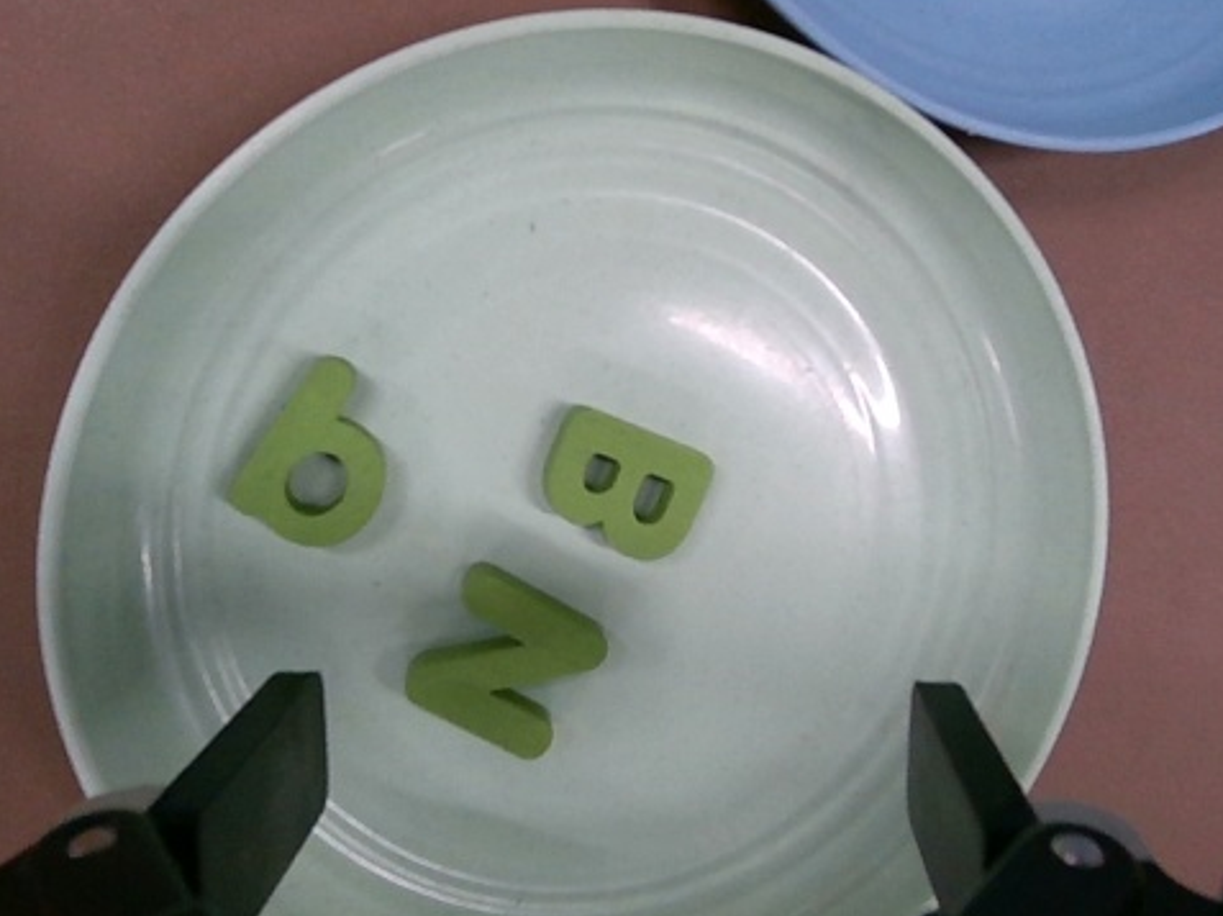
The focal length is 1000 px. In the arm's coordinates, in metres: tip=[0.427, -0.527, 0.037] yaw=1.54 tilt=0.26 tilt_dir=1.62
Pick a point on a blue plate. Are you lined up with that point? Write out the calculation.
Blue plate: at (1052, 1)
Spot straight below the gripper: (588, 660)
Gap right in the picture: about 0.107 m
Gap up in the picture: about 0.134 m
Picture right, in the arm's axes = (cos(yaw), sin(yaw)) = (cos(1.54), sin(1.54)) = (0.031, 1.000)
Picture up, in the arm's axes = (-sin(yaw), cos(yaw)) = (-1.000, 0.031)
Move = gap right * picture right + gap up * picture up = 0.107 * (0.031, 1.000) + 0.134 * (-1.000, 0.031) = (-0.131, 0.111) m
Target = tip + move = (0.427, -0.527) + (-0.131, 0.111) = (0.296, -0.416) m
Distance to move = sqrt((-0.131)^2 + 0.111^2) = 0.172 m
Lined up (within 0.02 m)? 0.172 >= 0.02, so no
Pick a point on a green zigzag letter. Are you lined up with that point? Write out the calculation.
Green zigzag letter: at (465, 686)
Spot straight below the gripper: (588, 660)
Gap right in the picture: about -0.024 m
Gap up in the picture: about -0.003 m
Picture right, in the arm's axes = (cos(yaw), sin(yaw)) = (cos(1.54), sin(1.54)) = (0.031, 1.000)
Picture up, in the arm's axes = (-sin(yaw), cos(yaw)) = (-1.000, 0.031)
Move = gap right * picture right + gap up * picture up = -0.024 * (0.031, 1.000) + (-0.003) * (-1.000, 0.031) = (0.002, -0.024) m
Target = tip + move = (0.427, -0.527) + (0.002, -0.024) = (0.429, -0.551) m
Distance to move = sqrt(0.002^2 + (-0.024)^2) = 0.024 m
Lined up (within 0.02 m)? 0.024 >= 0.02, so no
